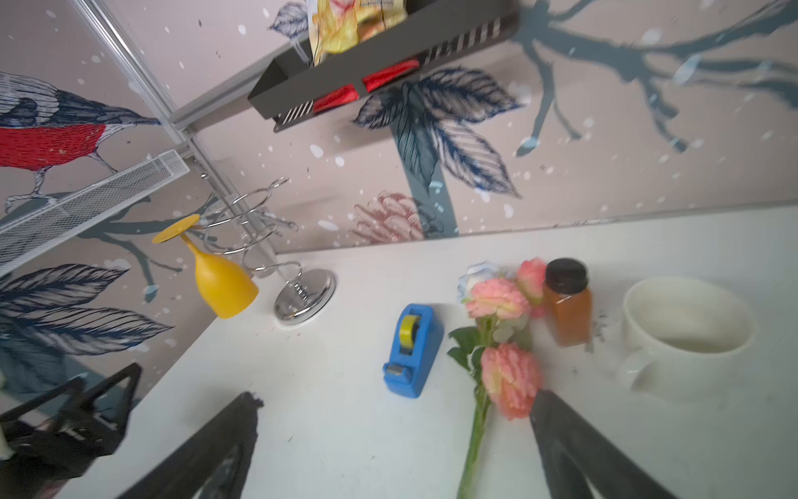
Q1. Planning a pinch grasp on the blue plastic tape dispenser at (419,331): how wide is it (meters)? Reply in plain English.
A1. The blue plastic tape dispenser at (419,331): about 0.064 metres.

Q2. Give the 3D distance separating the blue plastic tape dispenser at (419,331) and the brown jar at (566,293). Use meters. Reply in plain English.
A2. It's about 0.194 metres.

